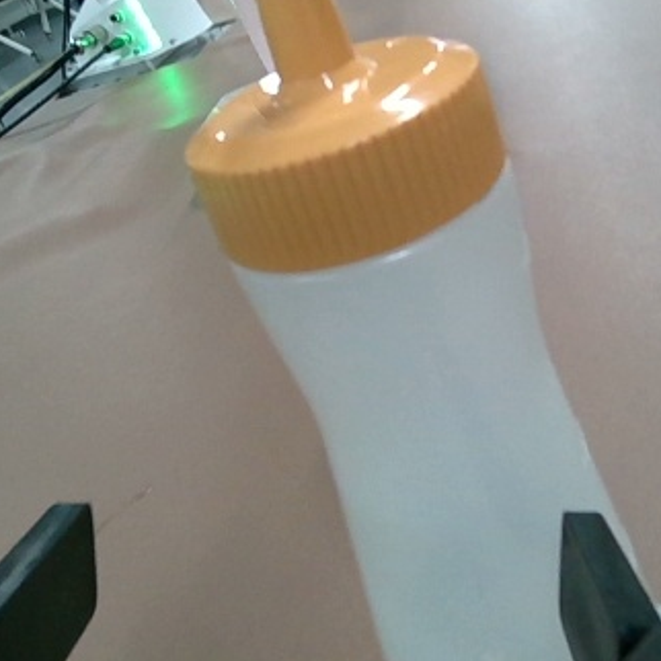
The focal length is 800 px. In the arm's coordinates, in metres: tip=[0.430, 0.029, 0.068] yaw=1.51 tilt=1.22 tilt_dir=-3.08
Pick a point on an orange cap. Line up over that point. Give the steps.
Orange cap: pixel (337, 161)
Spot straight below the gripper: (358, 572)
Offset right in the picture: about 0.031 m (as if seen from straight overhead; perspective puts the point's pixel left of the landing spot)
Offset up in the picture: about -0.011 m (as if seen from straight overhead; perspective puts the point's pixel above the landing spot)
Picture right, in the arm's axes = (cos(yaw), sin(yaw)) = (cos(1.51), sin(1.51)) = (0.061, 0.998)
Picture up, in the arm's axes = (-sin(yaw), cos(yaw)) = (-0.998, 0.061)
Move = offset right * picture right + offset up * picture up = 0.031 * (0.061, 0.998) + (-0.011) * (-0.998, 0.061) = (0.013, 0.030) m
New position = tip + move = (0.430, 0.029) + (0.013, 0.030) = (0.443, 0.059) m
Length of the move = sqrt(0.013^2 + 0.030^2) = 0.033 m
Lined up before the move (within 0.02 m)? 0.033 >= 0.02, so no
